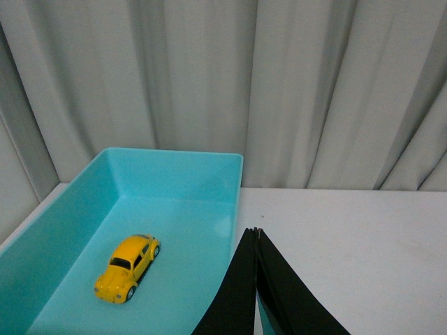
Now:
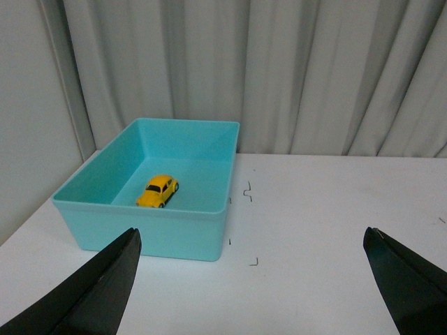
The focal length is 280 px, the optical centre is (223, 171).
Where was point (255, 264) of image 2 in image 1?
hidden
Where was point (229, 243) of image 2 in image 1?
hidden
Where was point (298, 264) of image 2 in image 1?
hidden
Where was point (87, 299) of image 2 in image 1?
on the gripper
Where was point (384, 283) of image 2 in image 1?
on the gripper
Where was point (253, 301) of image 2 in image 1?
out of view
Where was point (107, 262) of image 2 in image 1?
on the gripper
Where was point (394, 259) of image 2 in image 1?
on the gripper
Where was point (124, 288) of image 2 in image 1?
on the gripper
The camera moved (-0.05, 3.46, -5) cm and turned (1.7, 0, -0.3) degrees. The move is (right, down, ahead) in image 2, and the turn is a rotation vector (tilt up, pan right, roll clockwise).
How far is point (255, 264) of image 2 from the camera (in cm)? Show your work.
Same point in image 1: hidden, so can't triangulate
Depth by eye ≈ 40.9 cm
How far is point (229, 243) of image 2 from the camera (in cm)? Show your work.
Same point in image 1: hidden, so can't triangulate
Depth by eye ≈ 44.3 cm
